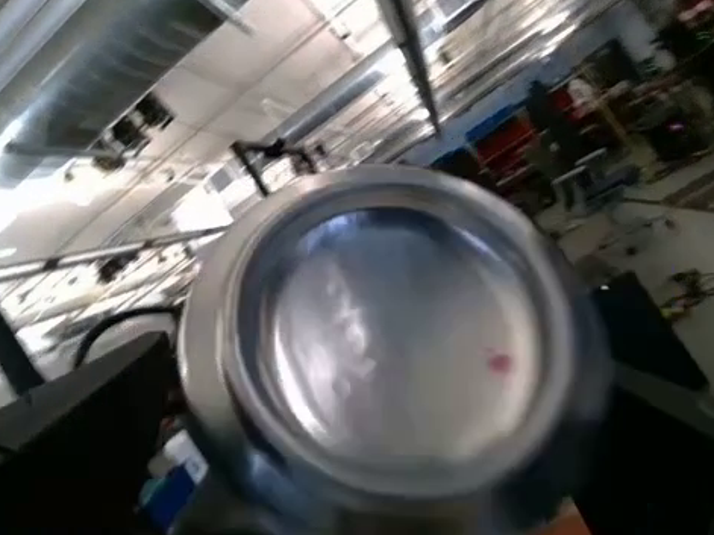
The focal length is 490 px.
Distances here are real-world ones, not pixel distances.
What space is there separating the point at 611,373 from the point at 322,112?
5.05 metres

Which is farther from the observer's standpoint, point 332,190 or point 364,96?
point 364,96

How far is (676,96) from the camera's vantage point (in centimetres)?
494.1

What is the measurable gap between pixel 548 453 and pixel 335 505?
31 millimetres

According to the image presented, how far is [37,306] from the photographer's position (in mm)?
4192

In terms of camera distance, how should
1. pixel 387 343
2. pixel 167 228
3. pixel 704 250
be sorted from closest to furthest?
pixel 387 343 → pixel 704 250 → pixel 167 228

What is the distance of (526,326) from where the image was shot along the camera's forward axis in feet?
0.26

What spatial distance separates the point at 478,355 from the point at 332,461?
0.03 meters

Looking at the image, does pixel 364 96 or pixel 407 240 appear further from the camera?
pixel 364 96

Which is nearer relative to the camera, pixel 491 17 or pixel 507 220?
pixel 507 220

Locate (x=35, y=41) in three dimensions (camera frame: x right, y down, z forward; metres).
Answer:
(-1.448, -1.021, 2.065)

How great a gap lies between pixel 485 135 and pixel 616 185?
1299mm

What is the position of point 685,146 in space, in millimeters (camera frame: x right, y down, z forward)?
(3080, -1143, 4931)

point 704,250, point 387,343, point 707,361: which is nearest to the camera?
point 387,343

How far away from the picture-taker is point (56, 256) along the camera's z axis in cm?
406.0

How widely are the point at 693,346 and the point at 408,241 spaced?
9.308 ft

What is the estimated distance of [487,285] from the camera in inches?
3.29

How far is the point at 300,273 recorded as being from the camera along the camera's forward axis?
84 millimetres

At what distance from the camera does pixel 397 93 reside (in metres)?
4.97

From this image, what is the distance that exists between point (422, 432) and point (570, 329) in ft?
0.09

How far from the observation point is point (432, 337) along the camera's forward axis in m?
0.08

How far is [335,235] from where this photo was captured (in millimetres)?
87

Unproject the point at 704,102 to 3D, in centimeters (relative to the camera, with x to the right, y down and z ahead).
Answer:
(321.8, -154.1, 489.7)
